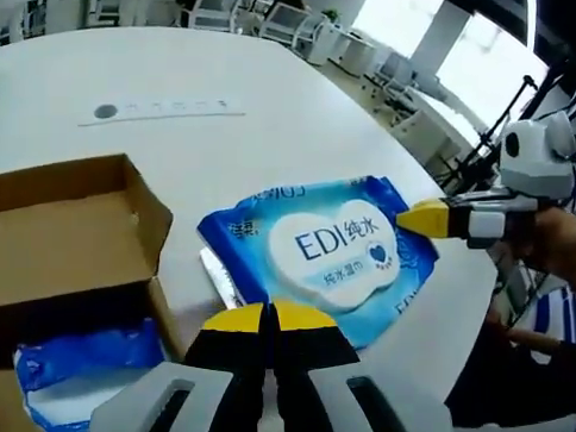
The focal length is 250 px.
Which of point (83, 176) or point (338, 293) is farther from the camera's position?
point (83, 176)

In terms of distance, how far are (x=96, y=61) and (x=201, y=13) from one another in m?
2.069

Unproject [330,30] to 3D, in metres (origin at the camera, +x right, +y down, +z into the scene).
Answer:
(0.747, -2.957, 3.226)

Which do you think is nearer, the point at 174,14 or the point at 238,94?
the point at 238,94

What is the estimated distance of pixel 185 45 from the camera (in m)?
0.546

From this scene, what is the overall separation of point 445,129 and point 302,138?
1732mm

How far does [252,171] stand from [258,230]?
0.674 ft

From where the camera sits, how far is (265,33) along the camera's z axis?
2385 mm

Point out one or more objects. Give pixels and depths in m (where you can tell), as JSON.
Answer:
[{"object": "brown shoe box", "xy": [24, 254]}, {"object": "blue wipes pack", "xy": [319, 251], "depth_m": 0.153}, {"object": "white table", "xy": [119, 69], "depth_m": 0.368}]

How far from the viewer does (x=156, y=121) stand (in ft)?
1.055

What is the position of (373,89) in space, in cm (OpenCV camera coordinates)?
(157.1, -221.4, 394.0)

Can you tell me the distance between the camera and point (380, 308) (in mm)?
150

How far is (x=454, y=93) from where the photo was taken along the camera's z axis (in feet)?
11.151

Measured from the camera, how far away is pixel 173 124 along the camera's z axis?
333 millimetres

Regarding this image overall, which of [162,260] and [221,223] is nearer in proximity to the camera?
[221,223]

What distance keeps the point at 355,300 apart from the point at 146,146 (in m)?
0.303

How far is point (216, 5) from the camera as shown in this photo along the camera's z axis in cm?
170.1

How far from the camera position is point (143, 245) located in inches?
5.64
